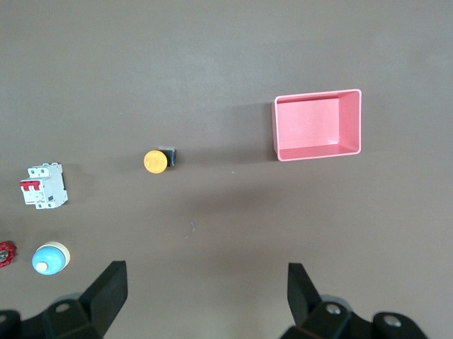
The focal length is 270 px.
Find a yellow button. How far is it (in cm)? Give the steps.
Location: (154, 160)
Endpoints: (144, 161), (167, 161)
Size in the image = 167 - 144 = 23 px
Actual size ~ 3.8 cm
Depth = focal length * actual size / size in the image = 270 * 3.8 / 23 = 44.6 cm
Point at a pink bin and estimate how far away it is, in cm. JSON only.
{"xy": [315, 125], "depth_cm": 52.6}
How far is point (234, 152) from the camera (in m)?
0.532
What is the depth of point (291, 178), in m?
0.547
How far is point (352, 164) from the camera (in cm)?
54.6
